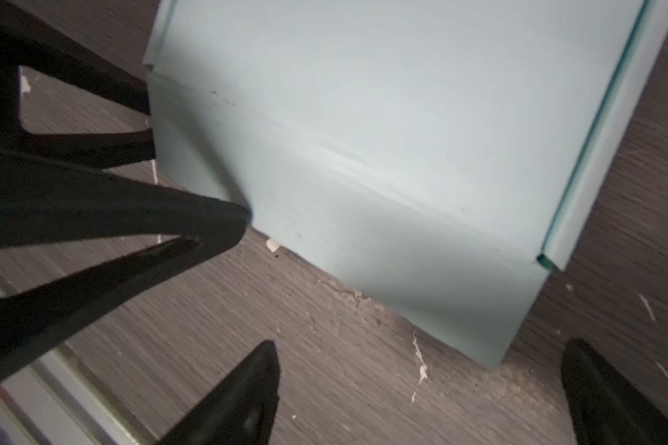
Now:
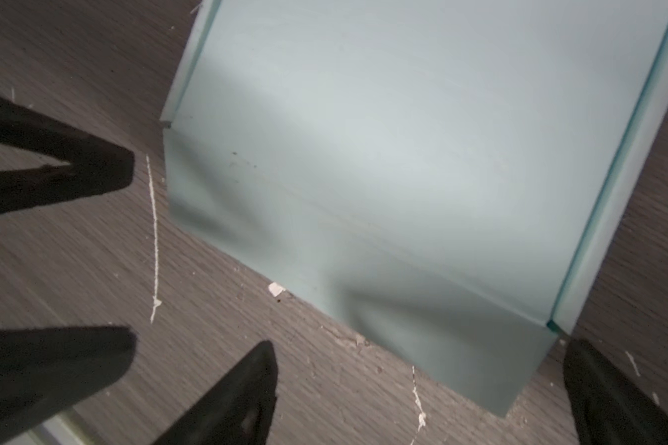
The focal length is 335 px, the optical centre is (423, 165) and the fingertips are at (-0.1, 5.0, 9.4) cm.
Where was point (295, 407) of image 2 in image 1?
[296, 362]
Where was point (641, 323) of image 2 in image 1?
[655, 263]
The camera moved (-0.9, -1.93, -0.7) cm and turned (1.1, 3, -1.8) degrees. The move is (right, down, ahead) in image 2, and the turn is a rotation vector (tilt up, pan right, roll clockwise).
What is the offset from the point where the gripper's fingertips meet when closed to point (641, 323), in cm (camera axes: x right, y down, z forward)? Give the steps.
Same point in image 1: (655, 263)
Lens distortion: small, but non-square pixels can throw off triangulation
Depth by eye: about 12.6 cm
Right of the camera: about 8.3 cm
Down from the camera: about 5.6 cm
Offset = (right, down, depth) - fingertips = (8.3, 5.6, 12.6) - (-0.1, 5.0, 9.4) = (8.4, 0.6, 3.2) cm
Between the fingers? no
